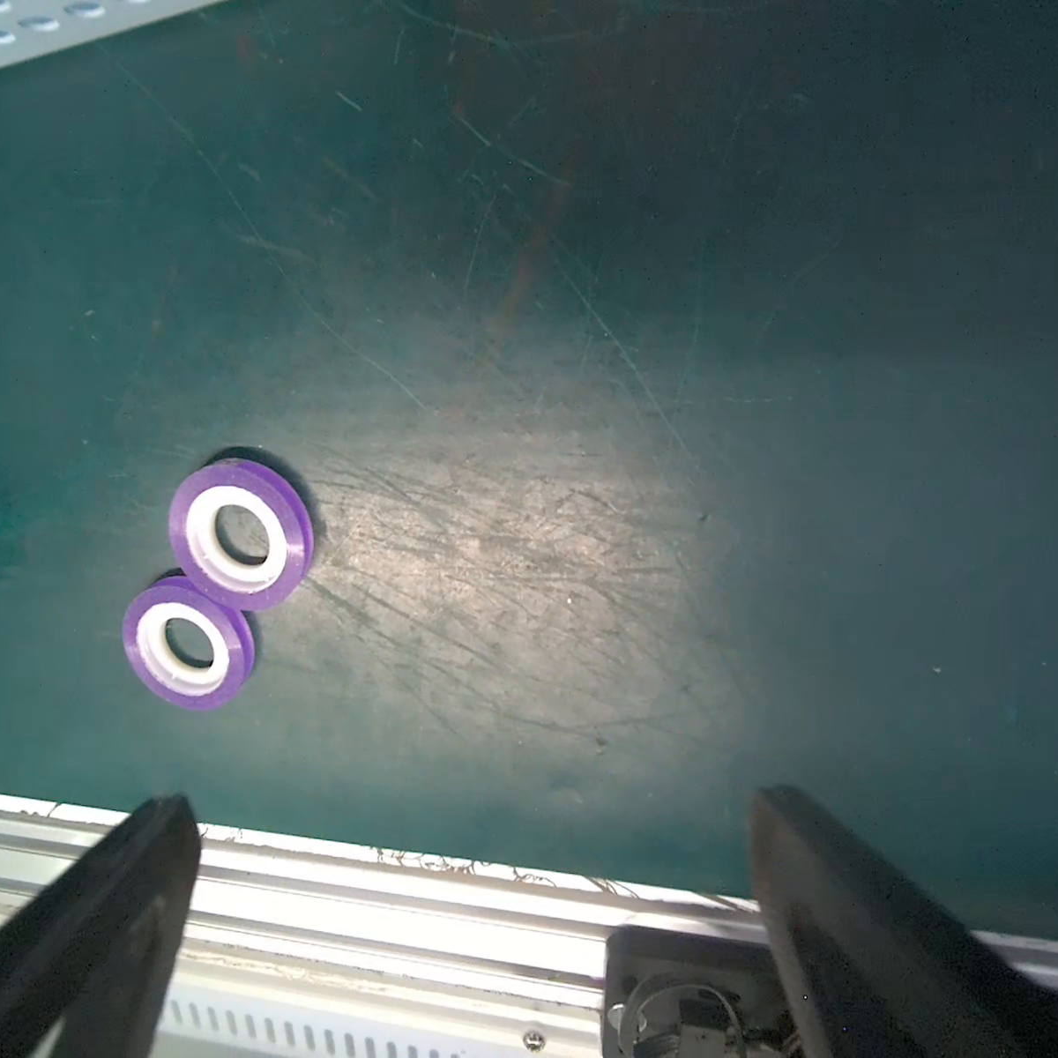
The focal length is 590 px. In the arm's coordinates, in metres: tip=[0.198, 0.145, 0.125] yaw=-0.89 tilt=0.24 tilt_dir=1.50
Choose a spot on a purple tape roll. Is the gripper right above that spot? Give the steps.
Purple tape roll: at (200, 689)
Spot straight below the gripper: (524, 559)
Offset right in the picture ~ -0.131 m
Offset up in the picture ~ -0.061 m
Picture right, in the arm's axes = (cos(yaw), sin(yaw)) = (cos(-0.89), sin(-0.89)) = (0.629, -0.777)
Picture up, in the arm's axes = (-sin(yaw), cos(yaw)) = (0.777, 0.629)
Move = offset right * picture right + offset up * picture up = -0.131 * (0.629, -0.777) + (-0.061) * (0.777, 0.629) = (-0.130, 0.063) m
Goal = tip + move = (0.198, 0.145) + (-0.130, 0.063) = (0.068, 0.208) m
Length of the move = sqrt((-0.130)**2 + 0.063**2) = 0.144 m
Lined up (within 0.02 m)? 0.144 >= 0.02, so no
